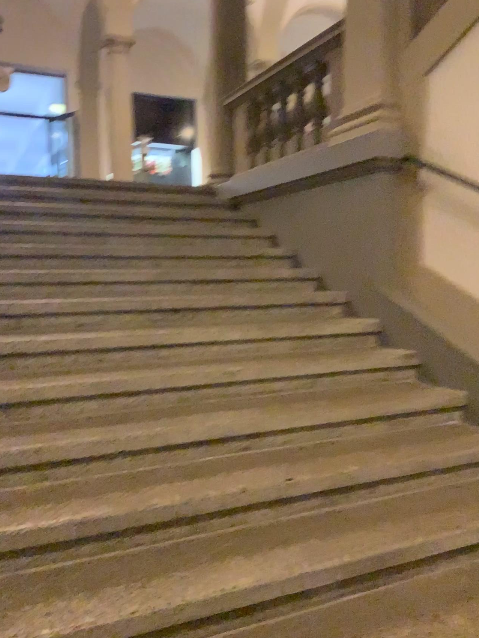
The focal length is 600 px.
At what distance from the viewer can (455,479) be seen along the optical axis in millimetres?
2544

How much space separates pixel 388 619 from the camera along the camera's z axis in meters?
1.84

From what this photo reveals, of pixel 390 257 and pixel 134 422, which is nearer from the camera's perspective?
pixel 134 422

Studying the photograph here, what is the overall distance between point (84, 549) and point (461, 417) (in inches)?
75.0

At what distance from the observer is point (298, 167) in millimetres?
4076

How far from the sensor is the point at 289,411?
2.70m

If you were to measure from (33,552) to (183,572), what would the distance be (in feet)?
1.55

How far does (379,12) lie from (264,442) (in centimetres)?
268

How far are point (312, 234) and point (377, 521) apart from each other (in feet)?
7.60

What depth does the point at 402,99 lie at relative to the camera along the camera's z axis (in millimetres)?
3469

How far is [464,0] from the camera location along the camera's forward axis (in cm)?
303

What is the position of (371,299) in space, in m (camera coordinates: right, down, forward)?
(0.79, -0.12, 3.59)

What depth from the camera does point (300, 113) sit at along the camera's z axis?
470 cm

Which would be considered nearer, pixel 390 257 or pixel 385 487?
pixel 385 487

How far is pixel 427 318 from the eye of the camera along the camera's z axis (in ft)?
11.0

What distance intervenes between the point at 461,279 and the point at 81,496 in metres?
2.17

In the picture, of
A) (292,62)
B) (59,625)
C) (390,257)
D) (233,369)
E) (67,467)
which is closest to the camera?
(59,625)

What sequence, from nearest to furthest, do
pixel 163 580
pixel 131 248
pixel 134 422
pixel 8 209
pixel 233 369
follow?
1. pixel 163 580
2. pixel 134 422
3. pixel 233 369
4. pixel 131 248
5. pixel 8 209

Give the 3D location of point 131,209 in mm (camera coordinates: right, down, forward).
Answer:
(-862, -883, 4798)

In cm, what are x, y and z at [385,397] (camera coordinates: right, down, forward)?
(70, 37, 287)

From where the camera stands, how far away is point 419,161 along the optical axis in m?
3.38

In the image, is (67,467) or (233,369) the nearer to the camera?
(67,467)

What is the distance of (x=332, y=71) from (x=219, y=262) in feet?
5.07
